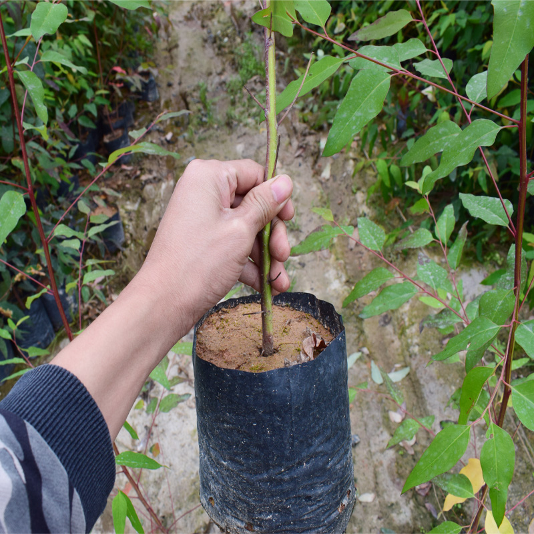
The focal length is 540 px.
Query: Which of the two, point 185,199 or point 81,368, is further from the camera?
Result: Point 185,199.
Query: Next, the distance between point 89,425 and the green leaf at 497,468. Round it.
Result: 13 inches.
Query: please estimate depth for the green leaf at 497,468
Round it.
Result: 17 inches.
